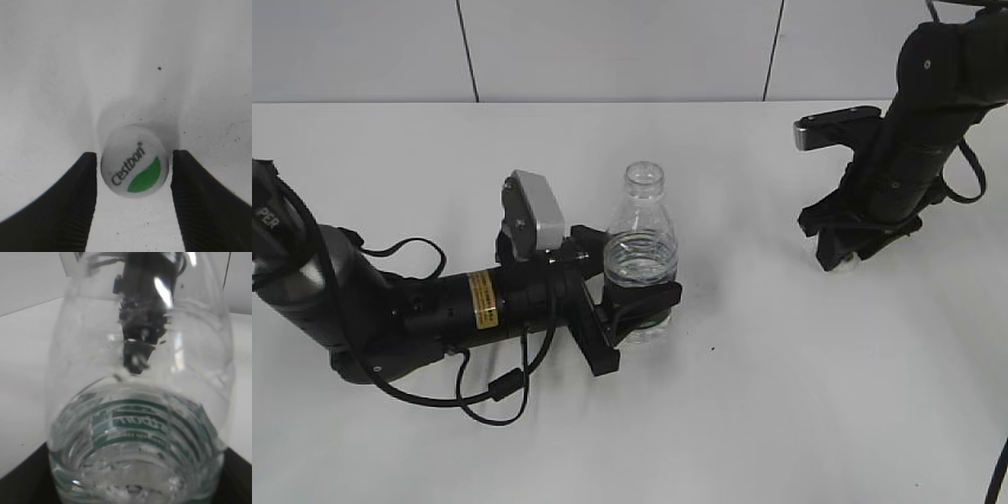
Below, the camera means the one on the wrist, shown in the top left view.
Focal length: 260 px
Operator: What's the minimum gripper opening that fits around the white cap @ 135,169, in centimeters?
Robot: 3.0cm.
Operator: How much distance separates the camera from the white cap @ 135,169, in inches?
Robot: 4.3in.
